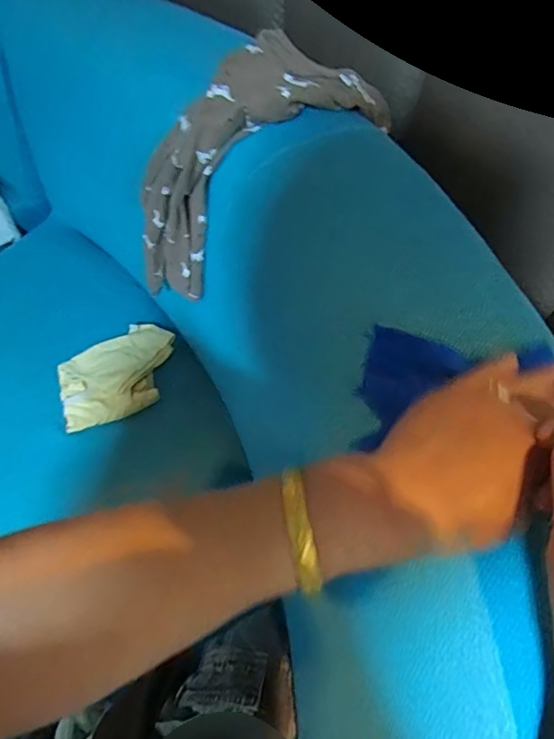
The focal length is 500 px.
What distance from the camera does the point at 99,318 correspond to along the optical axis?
50.28 inches

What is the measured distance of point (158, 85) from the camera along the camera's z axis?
3.230 feet

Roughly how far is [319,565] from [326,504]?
28 mm

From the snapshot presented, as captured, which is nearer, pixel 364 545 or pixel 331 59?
pixel 364 545

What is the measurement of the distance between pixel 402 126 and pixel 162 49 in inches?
23.04

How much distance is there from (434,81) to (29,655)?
0.614 meters

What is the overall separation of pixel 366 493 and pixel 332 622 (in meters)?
0.162

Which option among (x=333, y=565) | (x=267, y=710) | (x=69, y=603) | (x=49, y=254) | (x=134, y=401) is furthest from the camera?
(x=49, y=254)

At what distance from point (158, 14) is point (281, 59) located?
23.23 inches

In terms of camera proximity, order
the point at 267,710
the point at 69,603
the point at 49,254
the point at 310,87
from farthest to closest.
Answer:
the point at 49,254
the point at 267,710
the point at 310,87
the point at 69,603

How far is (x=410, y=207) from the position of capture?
0.466m

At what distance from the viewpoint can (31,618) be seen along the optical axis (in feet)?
0.688

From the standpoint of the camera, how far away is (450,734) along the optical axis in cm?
26.0

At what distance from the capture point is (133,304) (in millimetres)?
1317

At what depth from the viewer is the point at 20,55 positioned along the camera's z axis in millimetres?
868

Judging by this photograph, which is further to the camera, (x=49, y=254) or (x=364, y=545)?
(x=49, y=254)

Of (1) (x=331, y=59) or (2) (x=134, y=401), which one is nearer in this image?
(1) (x=331, y=59)

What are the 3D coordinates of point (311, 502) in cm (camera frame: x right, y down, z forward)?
(1.7, 6.4, 24.2)

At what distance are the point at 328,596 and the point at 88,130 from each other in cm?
101.6

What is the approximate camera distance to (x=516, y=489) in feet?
0.771

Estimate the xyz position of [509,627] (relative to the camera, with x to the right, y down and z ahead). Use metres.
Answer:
(0.120, 0.133, 0.259)

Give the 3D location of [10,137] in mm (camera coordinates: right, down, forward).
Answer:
(-550, -480, 1034)

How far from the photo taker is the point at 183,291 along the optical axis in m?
0.629
